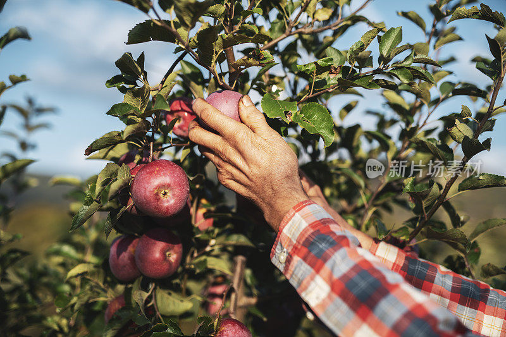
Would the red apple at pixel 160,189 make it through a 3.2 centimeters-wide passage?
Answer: No.
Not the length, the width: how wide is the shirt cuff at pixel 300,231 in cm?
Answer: 9.5
